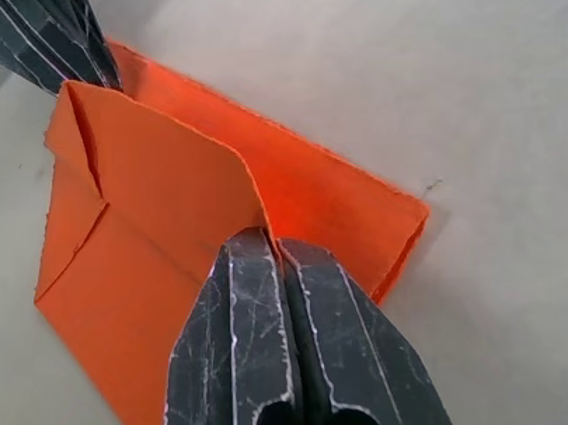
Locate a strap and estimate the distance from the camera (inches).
strap not visible
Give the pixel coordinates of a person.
person not found
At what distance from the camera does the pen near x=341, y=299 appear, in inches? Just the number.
not in view
